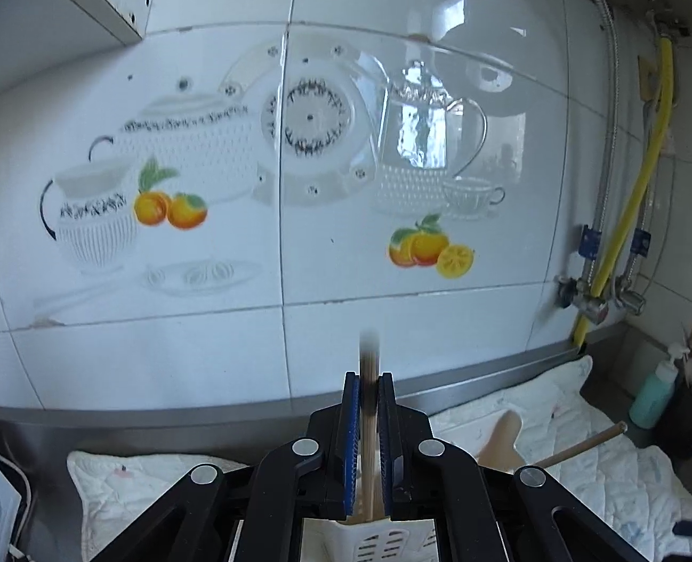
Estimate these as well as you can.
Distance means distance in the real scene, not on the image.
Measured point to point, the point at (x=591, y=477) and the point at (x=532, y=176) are 0.412 metres apart.
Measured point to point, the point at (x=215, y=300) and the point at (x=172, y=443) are 0.169 metres apart.
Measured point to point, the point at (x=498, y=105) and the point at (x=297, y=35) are 0.208 metres apart.
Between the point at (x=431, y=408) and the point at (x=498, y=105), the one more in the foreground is the point at (x=498, y=105).
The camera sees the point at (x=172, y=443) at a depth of 0.284 metres.
